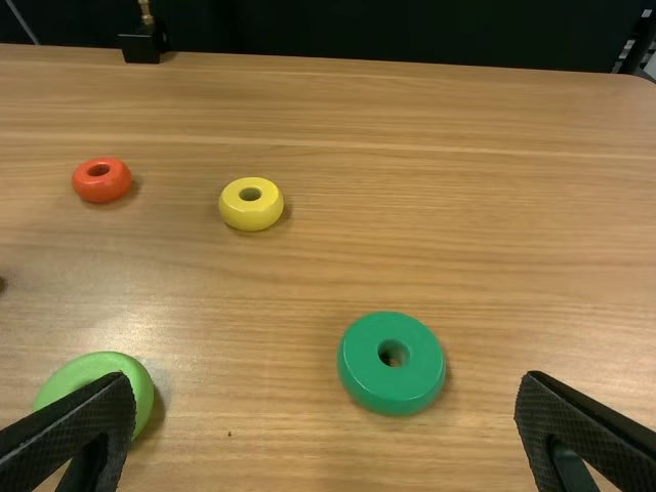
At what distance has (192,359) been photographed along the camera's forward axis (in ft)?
0.738

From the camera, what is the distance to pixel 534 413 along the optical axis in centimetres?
8.6

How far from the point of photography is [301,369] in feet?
0.733

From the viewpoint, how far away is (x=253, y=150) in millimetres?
380

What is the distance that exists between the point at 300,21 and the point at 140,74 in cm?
23.1

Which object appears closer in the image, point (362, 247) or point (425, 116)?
point (362, 247)

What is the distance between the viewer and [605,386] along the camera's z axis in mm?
222

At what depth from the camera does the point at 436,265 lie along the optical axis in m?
0.283

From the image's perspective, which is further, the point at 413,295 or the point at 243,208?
the point at 243,208

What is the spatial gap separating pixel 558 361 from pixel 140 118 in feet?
1.409

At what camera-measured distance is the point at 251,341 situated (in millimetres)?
235

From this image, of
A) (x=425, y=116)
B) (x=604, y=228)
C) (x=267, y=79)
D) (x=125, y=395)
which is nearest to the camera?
(x=125, y=395)

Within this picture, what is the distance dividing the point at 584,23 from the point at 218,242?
0.664 metres

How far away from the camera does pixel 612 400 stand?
0.216m

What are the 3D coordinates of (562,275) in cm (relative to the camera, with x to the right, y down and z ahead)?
(17.2, 2.0, 28.2)

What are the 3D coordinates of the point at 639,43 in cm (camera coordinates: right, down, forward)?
(53.7, -34.6, 66.8)

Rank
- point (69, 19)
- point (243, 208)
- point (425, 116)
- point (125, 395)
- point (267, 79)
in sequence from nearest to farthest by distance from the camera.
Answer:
1. point (125, 395)
2. point (243, 208)
3. point (425, 116)
4. point (267, 79)
5. point (69, 19)

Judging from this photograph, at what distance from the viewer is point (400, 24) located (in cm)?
57.4

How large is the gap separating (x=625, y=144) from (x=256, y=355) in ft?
1.448

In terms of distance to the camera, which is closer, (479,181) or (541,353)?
(541,353)

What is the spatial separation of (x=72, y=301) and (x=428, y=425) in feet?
0.738

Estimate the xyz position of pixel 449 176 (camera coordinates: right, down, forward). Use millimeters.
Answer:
(116, -65, 361)

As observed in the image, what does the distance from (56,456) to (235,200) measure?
0.237 m
